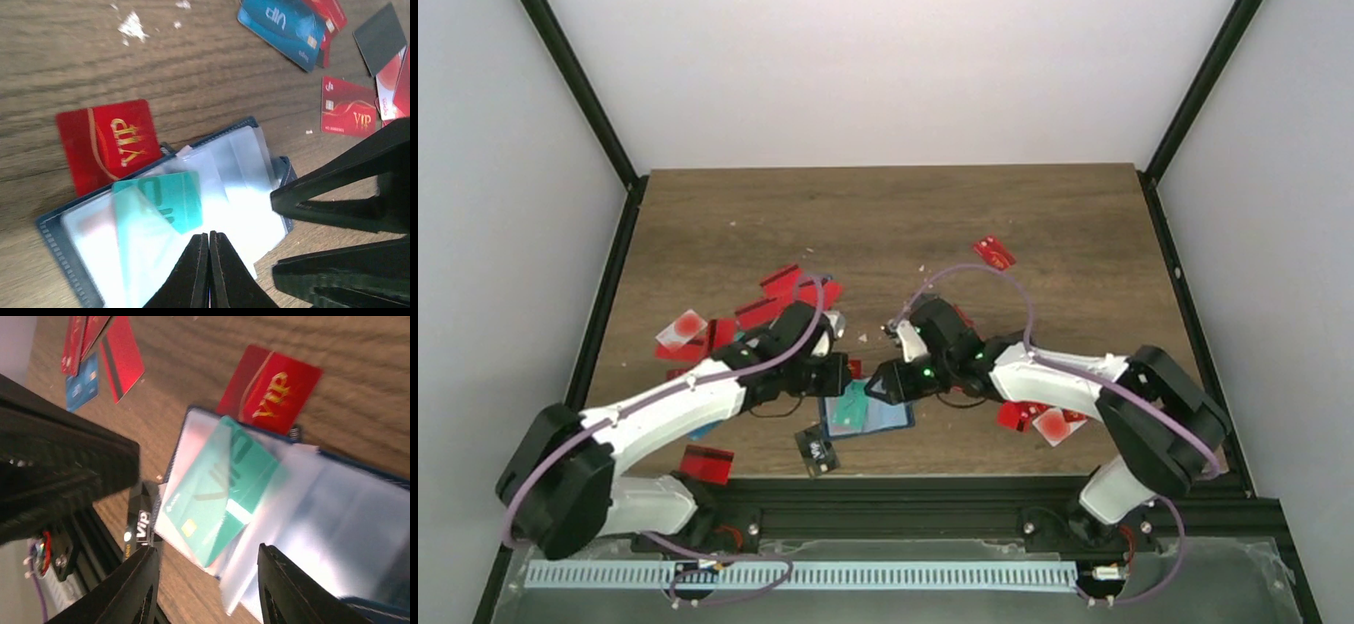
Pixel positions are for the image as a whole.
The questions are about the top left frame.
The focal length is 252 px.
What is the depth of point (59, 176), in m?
0.14
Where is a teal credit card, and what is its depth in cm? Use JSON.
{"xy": [168, 200], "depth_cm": 15.4}
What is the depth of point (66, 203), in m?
0.14
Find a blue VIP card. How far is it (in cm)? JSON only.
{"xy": [282, 22], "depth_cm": 21.1}
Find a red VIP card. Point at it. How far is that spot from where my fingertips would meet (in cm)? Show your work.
Where the fingertips would meet: pixel (209, 247), depth: about 9.5 cm
Red VIP card: pixel (109, 144), depth: about 15.2 cm
Forward = object depth - fingertip depth = 15.2 - 9.5 = 5.7 cm
Right of the fingertips: about -6.0 cm
Down from the fingertips: about -4.2 cm
Total distance = sqrt(forward^2 + right^2 + down^2) = sqrt(5.7^2 + (-6.0)^2 + (-4.2)^2) = 9.3 cm
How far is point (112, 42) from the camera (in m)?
0.15
